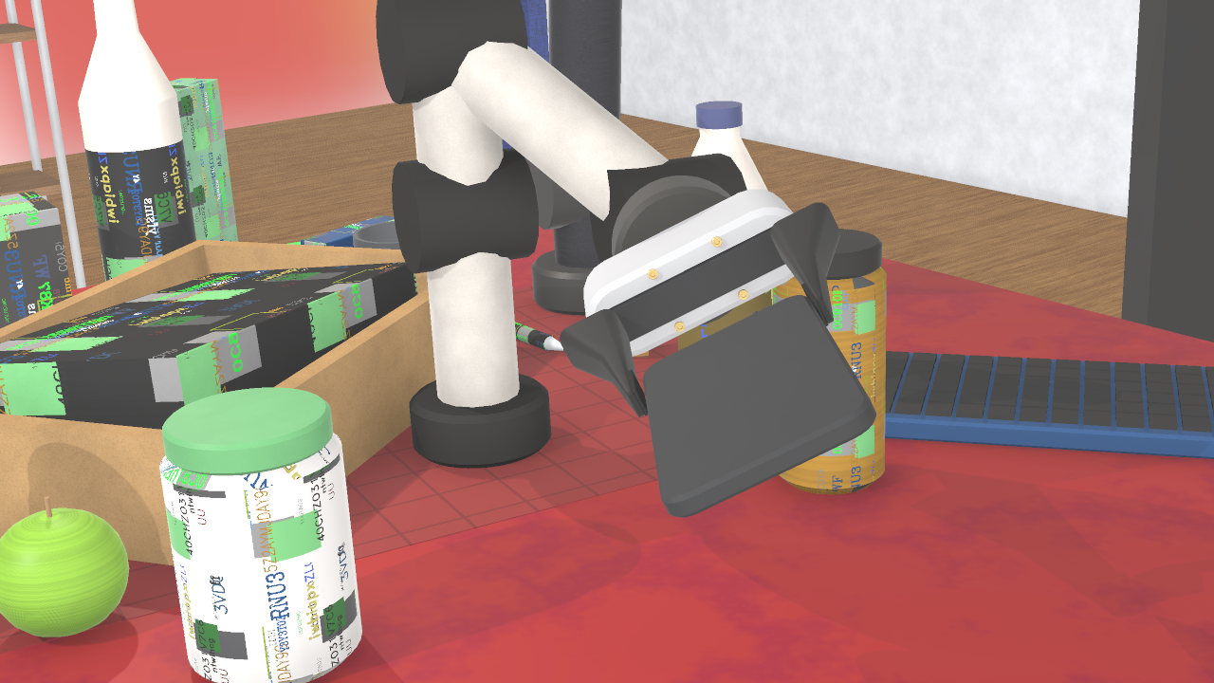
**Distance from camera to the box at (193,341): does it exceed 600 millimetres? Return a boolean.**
True

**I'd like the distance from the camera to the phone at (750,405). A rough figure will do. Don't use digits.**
Five hundred forty-seven millimetres

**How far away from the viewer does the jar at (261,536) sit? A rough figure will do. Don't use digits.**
Seven hundred one millimetres

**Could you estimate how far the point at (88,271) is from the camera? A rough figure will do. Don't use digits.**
Three thousand nine hundred forty-seven millimetres

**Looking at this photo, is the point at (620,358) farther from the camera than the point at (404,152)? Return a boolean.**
False

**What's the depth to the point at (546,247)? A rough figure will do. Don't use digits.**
One thousand four hundred seventy millimetres

